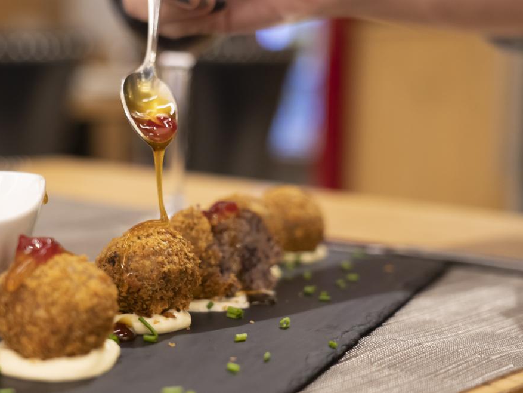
Work out how far the mayonnaise smear located at <55, 364> is from the camera's viewpoint.
14.6 in.

Roughly how far is the red jam dollop located at <30, 258> from the golden breaded croquette located at <55, 308> in the actual scene?
0.9 in.

What is the distance between the camera and the golden breaded croquette located at <55, 308>?
14.6 in.

